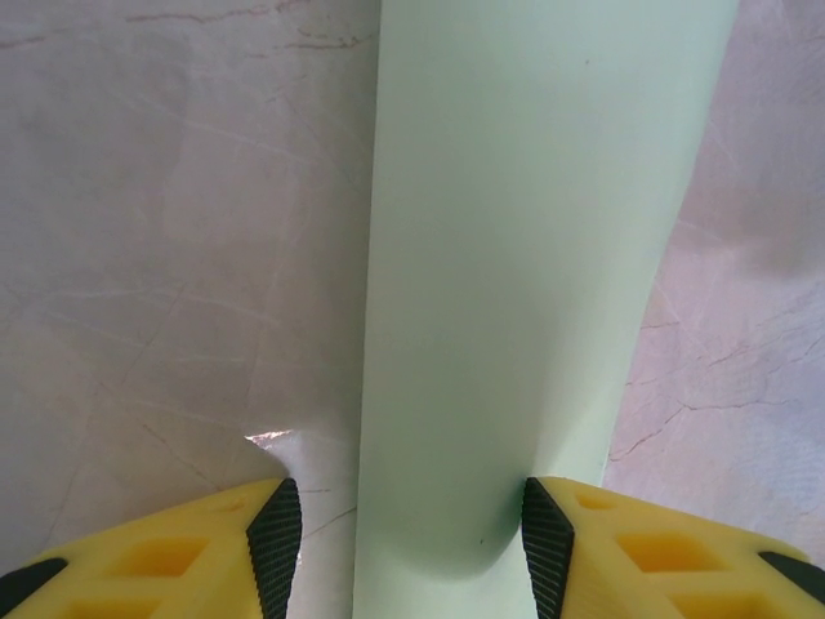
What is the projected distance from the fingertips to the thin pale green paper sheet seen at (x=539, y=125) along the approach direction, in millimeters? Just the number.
31
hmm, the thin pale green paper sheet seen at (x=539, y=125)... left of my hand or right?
right
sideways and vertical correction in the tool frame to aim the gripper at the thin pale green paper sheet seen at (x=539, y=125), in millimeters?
right: 24 and up: 62
